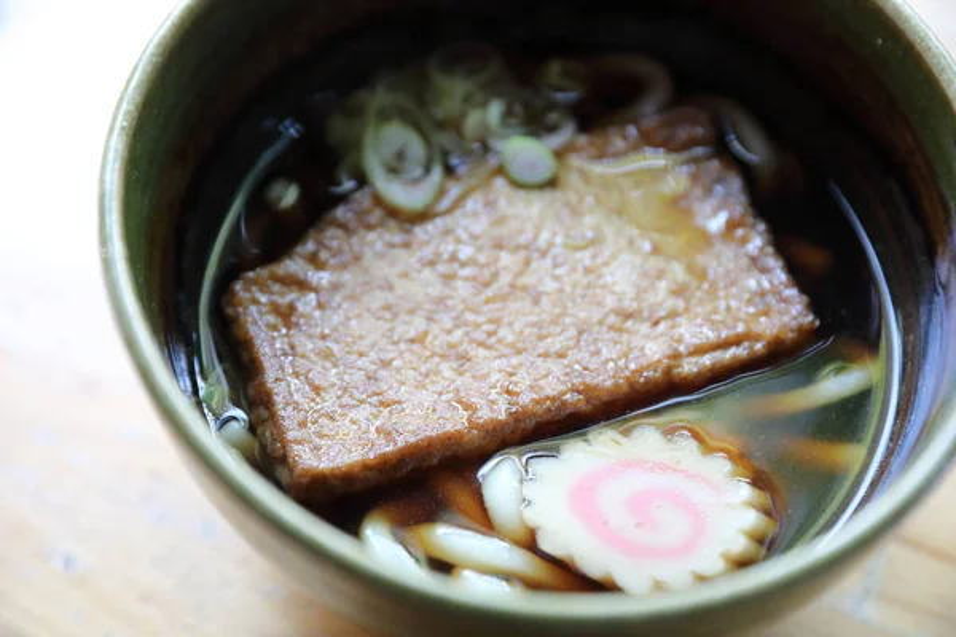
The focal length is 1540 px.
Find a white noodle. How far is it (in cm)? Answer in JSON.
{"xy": [491, 556], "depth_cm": 24.1}
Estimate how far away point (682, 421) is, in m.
0.258
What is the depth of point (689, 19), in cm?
28.5
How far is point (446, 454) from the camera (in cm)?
24.8
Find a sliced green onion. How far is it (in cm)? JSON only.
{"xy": [400, 156], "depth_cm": 28.1}
